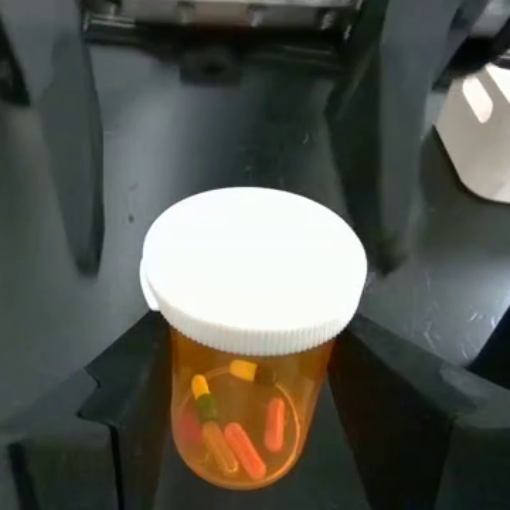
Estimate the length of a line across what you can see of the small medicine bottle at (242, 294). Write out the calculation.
Real span ≈ 6.4 cm
Endpoints: (181, 454), (282, 191)
Span in pixels = √((282 − 181)² + (454 − 191)²) = 282 px
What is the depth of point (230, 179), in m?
0.365
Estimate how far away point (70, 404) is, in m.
0.063
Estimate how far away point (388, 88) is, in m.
0.102
